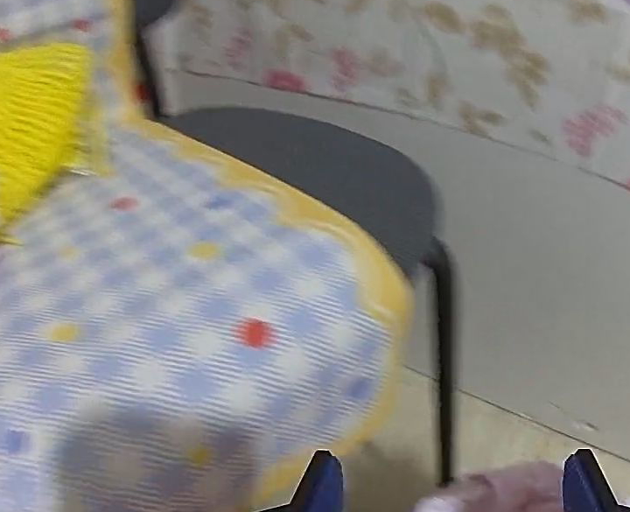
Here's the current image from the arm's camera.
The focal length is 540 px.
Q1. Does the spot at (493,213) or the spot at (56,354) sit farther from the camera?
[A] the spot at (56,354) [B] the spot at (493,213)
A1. B

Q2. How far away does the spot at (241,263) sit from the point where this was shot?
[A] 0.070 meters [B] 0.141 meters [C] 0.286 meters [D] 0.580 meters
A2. C

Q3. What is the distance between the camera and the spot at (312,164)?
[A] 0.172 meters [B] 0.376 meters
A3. B

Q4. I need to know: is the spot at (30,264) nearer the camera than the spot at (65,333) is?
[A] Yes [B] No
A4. B

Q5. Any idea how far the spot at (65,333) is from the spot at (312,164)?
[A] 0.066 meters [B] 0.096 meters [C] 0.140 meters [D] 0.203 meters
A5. D

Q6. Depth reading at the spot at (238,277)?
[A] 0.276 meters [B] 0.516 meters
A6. A

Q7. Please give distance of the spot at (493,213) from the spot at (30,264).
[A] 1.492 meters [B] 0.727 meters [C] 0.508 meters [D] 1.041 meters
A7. C

